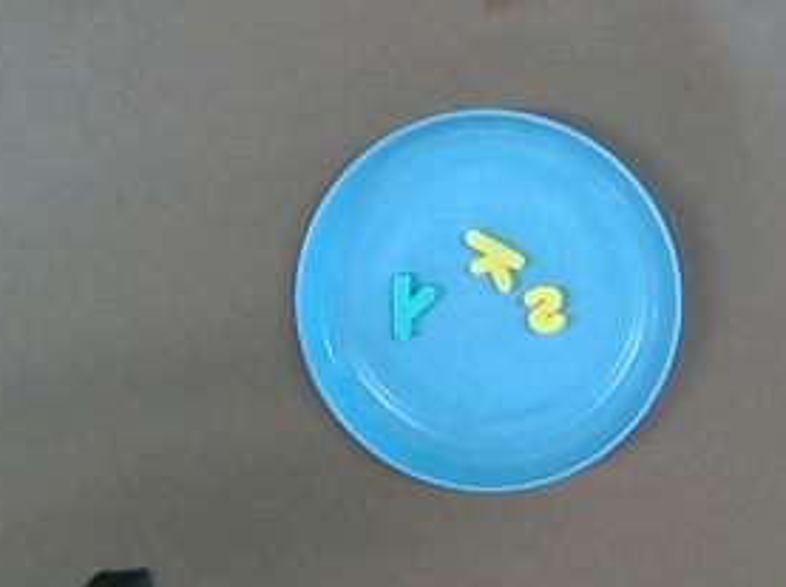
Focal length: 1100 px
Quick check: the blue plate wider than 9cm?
yes
